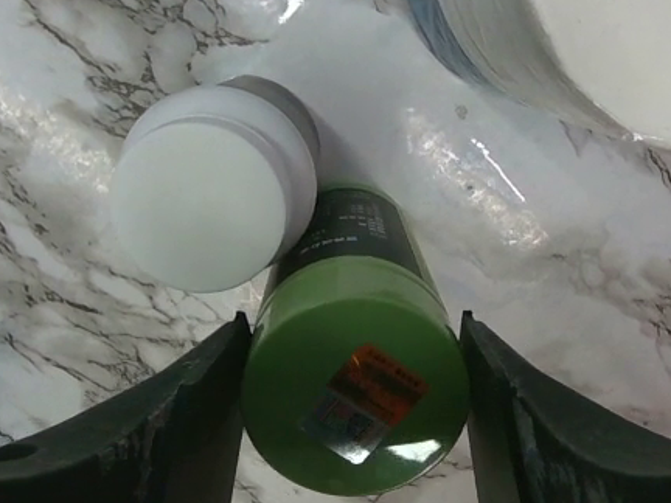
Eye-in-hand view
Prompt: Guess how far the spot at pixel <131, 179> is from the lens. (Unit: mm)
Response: It's roughly 133mm from the lens.

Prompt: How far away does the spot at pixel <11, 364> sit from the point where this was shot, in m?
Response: The camera is 0.245m from the spot at pixel <11, 364>.

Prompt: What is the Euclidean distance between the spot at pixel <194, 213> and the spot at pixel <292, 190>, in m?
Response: Looks like 0.022m.

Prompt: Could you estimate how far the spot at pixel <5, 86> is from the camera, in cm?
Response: About 21.1cm from the camera.

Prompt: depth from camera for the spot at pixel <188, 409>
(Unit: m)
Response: 0.099m or so.

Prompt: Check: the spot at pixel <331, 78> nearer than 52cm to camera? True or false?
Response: True.

